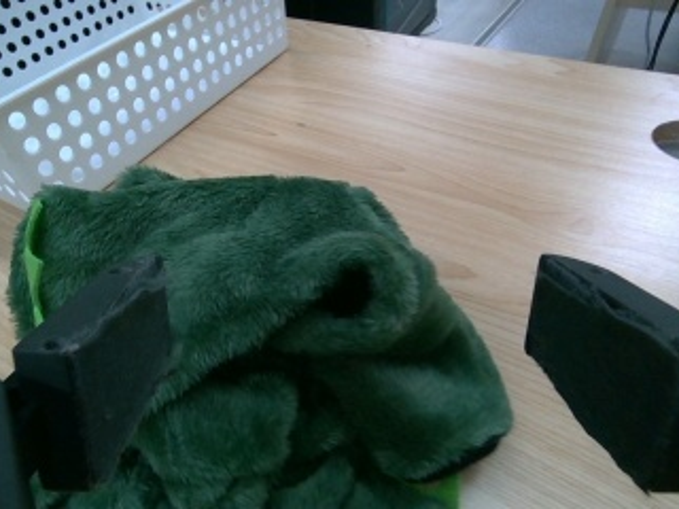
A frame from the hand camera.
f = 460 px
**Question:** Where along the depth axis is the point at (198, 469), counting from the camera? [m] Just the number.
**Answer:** 0.126

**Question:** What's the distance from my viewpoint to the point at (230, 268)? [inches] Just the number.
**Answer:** 5.1

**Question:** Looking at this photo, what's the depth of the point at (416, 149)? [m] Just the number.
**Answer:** 0.306

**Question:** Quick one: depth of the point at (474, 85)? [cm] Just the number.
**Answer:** 35.8

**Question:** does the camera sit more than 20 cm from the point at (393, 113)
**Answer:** Yes

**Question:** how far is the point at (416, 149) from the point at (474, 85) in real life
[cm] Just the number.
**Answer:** 9.5

